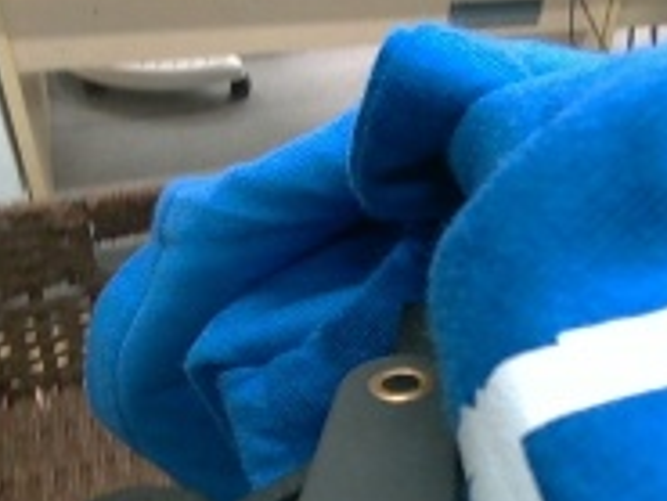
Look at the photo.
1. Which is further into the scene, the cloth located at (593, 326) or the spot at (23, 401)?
The spot at (23, 401)
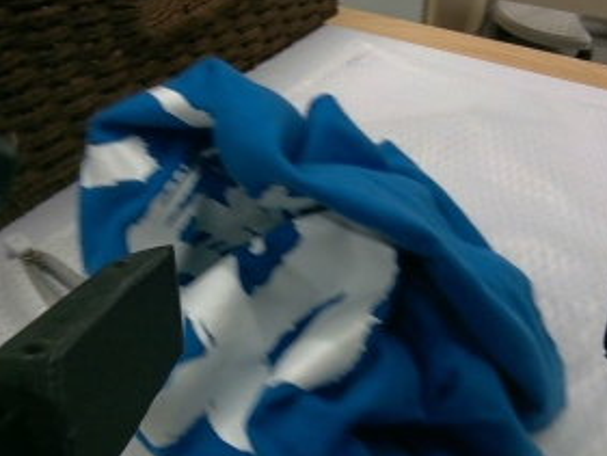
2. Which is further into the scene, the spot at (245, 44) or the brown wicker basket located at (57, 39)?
The spot at (245, 44)
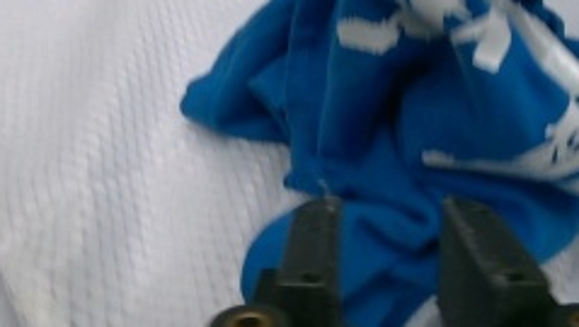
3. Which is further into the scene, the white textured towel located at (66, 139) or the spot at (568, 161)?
The white textured towel located at (66, 139)
